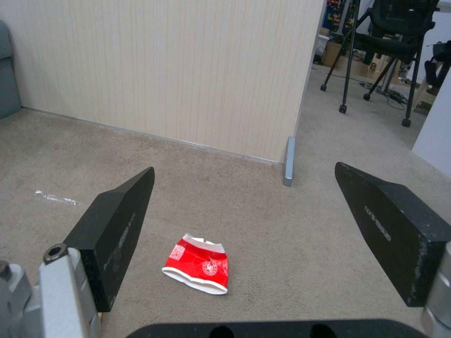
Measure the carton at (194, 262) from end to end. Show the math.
True size ~ 15.5 cm
Edge pixels: (169, 255), (228, 273)
Apparent size = sqrt((228 - 169)**2 + (273 - 255)**2) = 62 px
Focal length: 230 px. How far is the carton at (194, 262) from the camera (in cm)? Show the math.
Depth = focal length * true size / apparent size = 230 * 15.5 / 62 = 57.5 cm
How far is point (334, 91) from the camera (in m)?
2.239
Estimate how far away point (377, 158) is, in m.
1.271
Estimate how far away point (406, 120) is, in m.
1.781
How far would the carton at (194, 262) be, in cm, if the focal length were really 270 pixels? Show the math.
Depth = focal length * true size / apparent size = 270 * 15.5 / 62 = 67.5 cm
